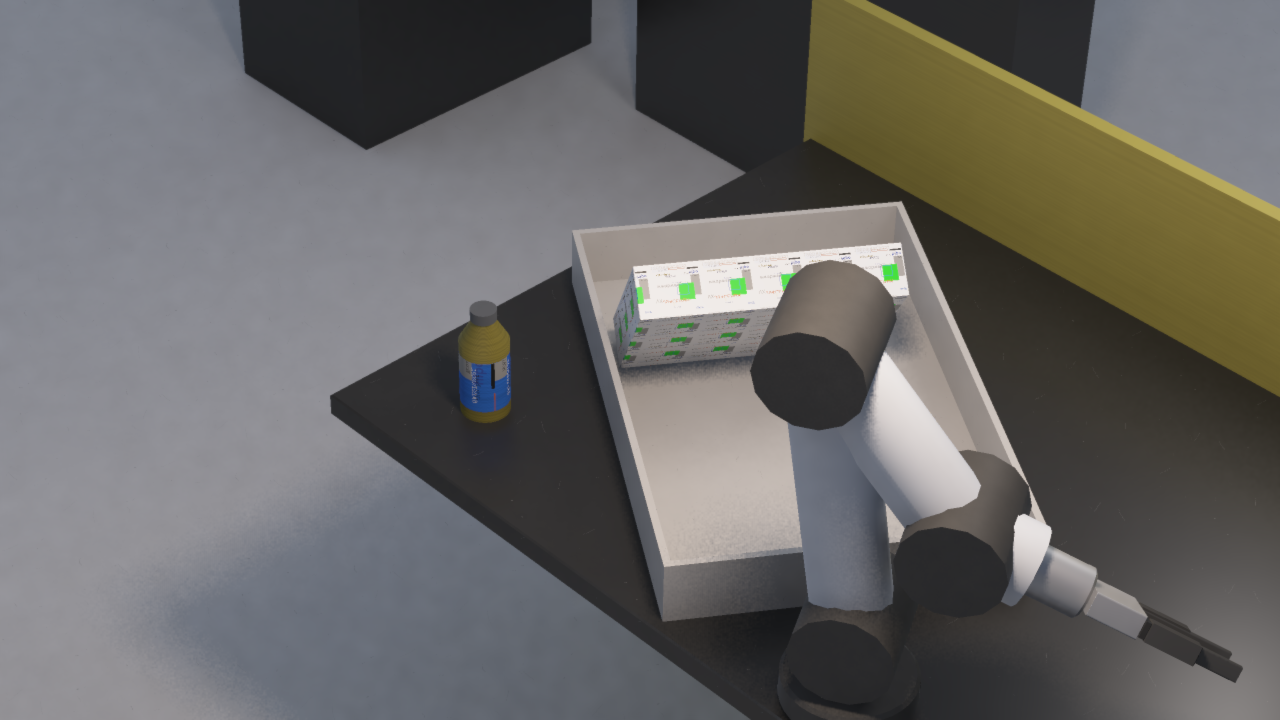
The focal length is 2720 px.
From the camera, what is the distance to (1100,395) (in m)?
3.09

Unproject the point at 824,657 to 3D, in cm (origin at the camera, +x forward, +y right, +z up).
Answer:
(260.1, 17.6, -28.4)

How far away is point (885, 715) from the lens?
103.71 inches

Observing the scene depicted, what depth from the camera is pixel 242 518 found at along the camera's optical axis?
3972 mm

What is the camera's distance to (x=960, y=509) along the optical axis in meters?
2.47

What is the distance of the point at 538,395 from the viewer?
3076mm

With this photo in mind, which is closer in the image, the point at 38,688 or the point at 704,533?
the point at 704,533

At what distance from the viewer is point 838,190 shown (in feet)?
11.21

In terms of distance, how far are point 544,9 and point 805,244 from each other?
175.6cm

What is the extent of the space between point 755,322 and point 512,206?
167.9cm

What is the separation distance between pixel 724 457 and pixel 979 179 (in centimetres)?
55.8

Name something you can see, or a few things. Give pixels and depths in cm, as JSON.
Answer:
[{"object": "box", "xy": [725, 302], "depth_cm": 293.9}]

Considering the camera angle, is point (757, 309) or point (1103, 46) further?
point (1103, 46)

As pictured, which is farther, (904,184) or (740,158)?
(740,158)

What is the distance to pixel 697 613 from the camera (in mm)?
2784

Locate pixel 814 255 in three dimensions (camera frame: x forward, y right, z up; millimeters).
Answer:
(2966, 190, 114)

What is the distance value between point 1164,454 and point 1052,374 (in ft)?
0.58

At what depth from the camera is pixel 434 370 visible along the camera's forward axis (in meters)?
3.11
